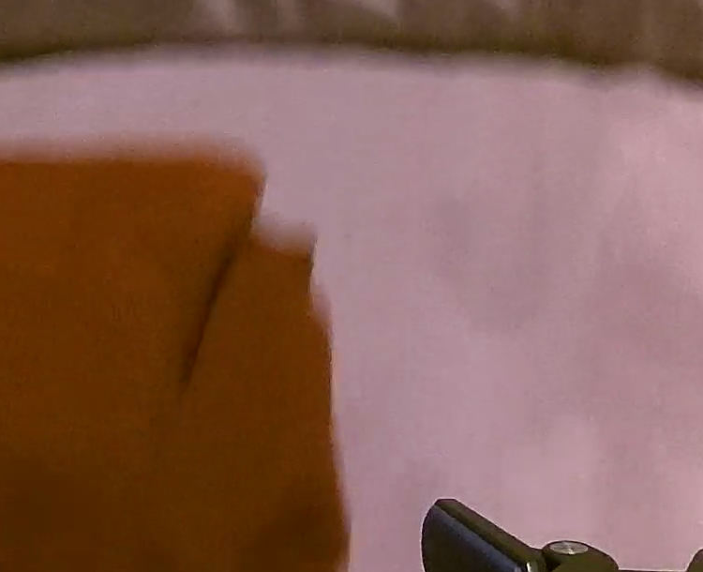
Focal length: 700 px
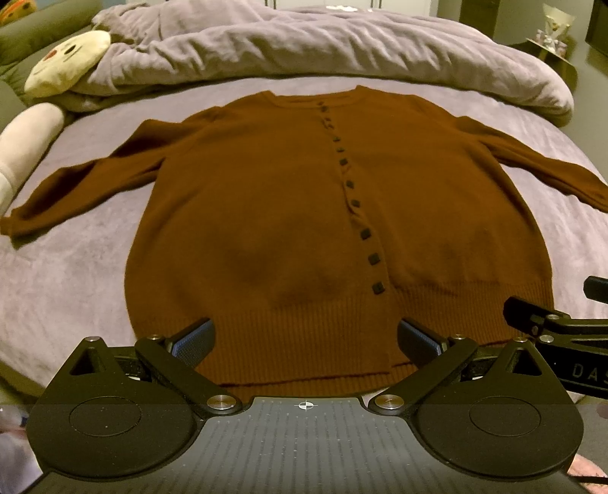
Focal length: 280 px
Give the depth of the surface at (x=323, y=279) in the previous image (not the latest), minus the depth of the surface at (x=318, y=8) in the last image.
-26.1 in.

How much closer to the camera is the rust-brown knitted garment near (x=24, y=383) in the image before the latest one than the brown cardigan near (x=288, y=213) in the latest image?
5.3 in.

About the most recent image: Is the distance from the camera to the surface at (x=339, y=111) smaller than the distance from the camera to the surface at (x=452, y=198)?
No.

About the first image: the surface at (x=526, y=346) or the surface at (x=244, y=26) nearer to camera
The surface at (x=526, y=346).

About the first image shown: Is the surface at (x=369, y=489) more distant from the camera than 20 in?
No.

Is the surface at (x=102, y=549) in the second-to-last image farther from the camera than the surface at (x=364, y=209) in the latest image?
No.

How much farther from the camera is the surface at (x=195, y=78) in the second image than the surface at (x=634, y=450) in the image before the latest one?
13.7 in.

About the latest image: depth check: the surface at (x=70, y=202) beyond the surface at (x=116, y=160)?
No.

